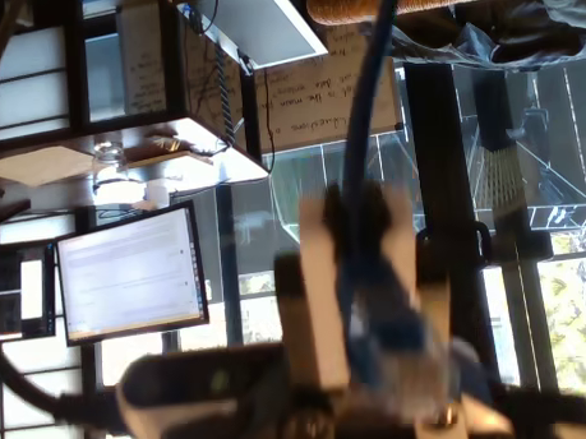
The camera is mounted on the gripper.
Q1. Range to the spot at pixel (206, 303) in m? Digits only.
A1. 2.02

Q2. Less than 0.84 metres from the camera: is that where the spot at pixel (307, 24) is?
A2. no

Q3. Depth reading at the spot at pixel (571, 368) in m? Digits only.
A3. 3.01

